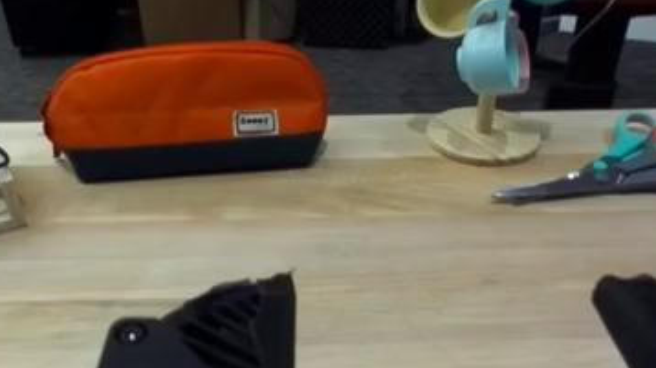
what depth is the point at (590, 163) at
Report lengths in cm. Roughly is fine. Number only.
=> 58
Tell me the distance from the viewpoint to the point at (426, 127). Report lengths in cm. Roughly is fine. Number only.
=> 65
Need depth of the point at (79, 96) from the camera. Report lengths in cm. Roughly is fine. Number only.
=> 54
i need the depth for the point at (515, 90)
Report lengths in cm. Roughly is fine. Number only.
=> 59
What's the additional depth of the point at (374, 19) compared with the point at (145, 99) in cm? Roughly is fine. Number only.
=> 268
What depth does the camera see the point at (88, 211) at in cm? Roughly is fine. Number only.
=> 52
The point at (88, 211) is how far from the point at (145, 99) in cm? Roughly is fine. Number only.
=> 10
